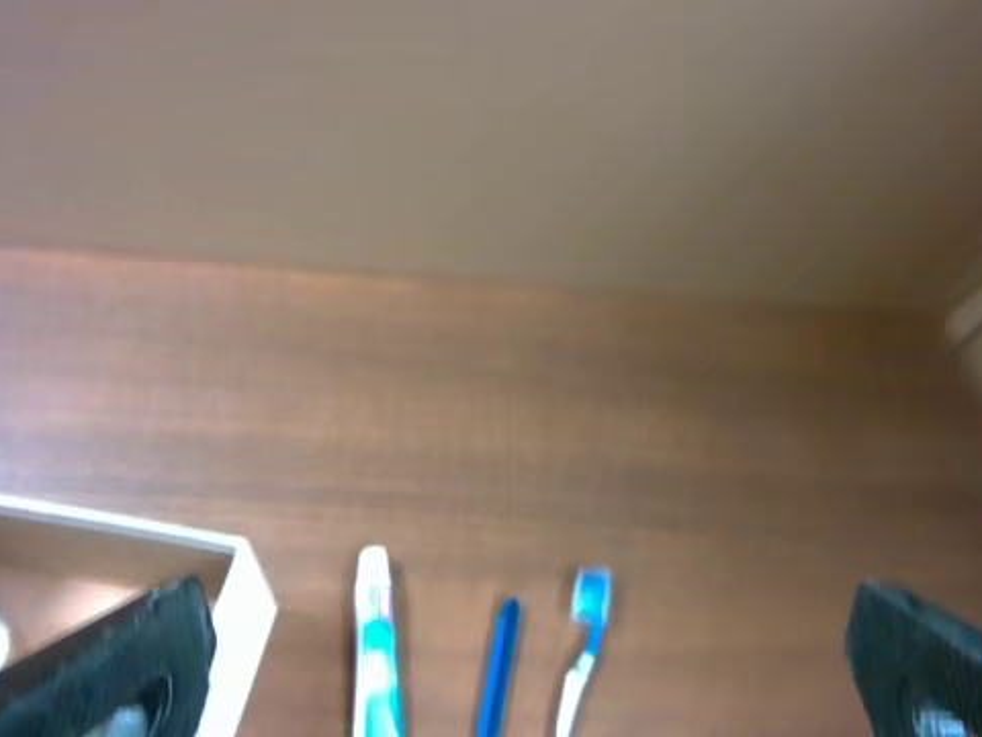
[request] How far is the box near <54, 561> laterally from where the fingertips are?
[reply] 29.3 cm left
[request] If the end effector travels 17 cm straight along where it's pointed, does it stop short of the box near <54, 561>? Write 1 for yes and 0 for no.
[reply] 1
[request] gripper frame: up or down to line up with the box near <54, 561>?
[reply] down
